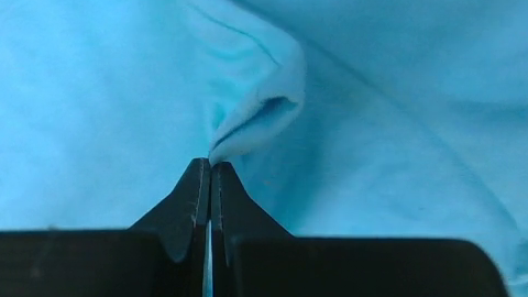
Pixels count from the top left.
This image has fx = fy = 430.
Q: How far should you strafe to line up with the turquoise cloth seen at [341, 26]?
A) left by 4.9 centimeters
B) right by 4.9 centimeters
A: B) right by 4.9 centimeters
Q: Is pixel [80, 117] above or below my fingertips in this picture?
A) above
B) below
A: A) above
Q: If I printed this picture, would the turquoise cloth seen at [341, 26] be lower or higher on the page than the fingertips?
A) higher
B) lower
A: A) higher
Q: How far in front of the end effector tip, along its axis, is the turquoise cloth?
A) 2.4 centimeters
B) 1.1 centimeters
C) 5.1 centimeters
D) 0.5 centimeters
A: C) 5.1 centimeters
